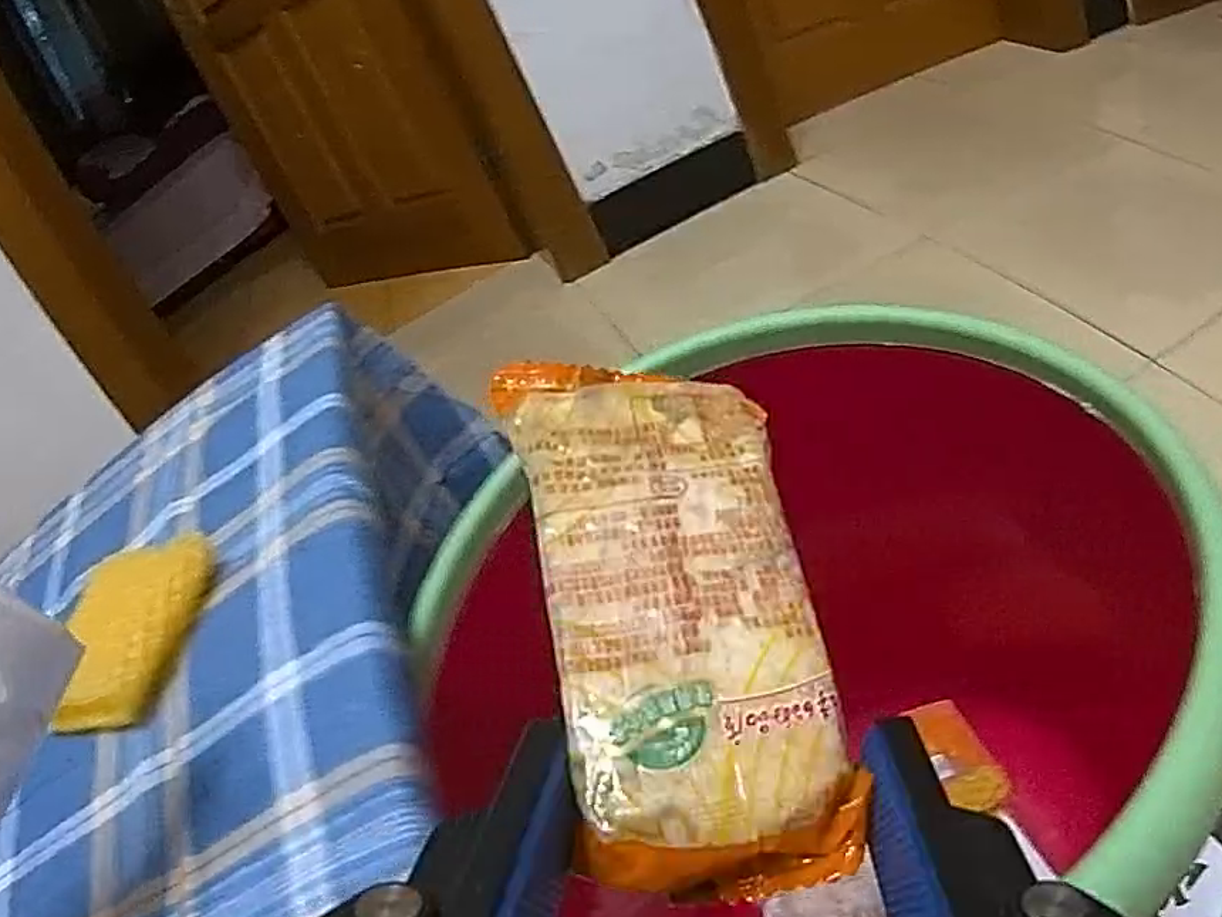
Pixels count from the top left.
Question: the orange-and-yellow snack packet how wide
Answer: around 1.5 inches

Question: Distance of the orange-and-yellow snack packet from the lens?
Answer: around 4.9 inches

